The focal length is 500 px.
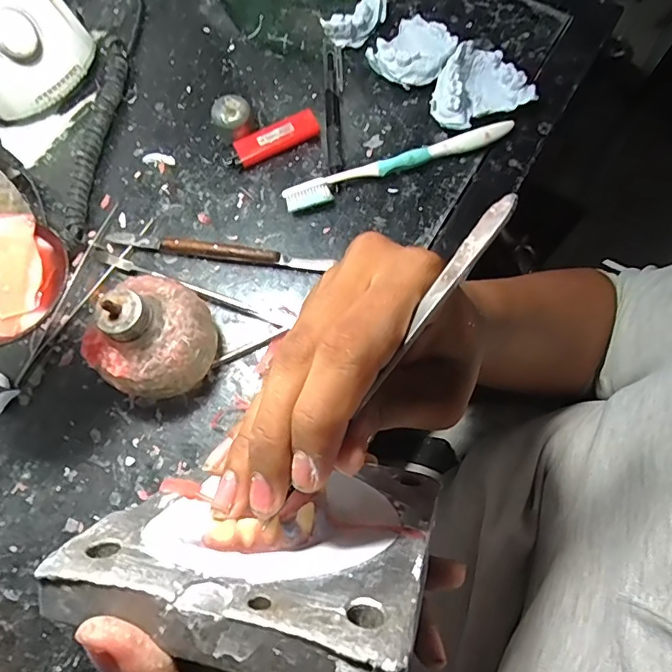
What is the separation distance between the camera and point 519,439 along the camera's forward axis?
1.086 ft

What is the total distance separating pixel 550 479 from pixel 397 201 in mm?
223

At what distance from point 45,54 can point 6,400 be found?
0.265 metres

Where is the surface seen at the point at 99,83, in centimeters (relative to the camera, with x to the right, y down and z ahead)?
(-19.8, -21.1, 42.2)

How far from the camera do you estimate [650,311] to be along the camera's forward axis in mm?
344

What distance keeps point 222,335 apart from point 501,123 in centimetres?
26.6

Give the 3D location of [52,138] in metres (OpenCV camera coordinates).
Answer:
(-0.233, -0.162, 0.415)

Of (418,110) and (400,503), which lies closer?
(400,503)

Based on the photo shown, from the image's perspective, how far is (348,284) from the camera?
0.184 meters

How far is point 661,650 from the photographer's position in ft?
0.646

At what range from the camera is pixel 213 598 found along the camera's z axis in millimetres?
148

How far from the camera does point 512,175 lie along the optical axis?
0.388 metres

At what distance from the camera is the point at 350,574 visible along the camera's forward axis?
161 millimetres

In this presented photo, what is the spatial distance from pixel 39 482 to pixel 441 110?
15.31 inches

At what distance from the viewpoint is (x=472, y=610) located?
0.929 ft

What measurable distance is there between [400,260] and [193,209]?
25.4 cm

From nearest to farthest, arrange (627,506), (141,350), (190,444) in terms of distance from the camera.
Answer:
1. (627,506)
2. (141,350)
3. (190,444)

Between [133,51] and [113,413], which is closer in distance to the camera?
[113,413]

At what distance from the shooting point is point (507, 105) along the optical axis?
0.390 m

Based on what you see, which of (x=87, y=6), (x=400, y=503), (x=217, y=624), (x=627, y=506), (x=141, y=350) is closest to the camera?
(x=217, y=624)

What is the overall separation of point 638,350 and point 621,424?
0.082m

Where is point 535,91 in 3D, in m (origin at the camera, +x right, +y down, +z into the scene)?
(0.153, -0.187, 0.383)

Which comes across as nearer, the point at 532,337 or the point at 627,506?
the point at 627,506
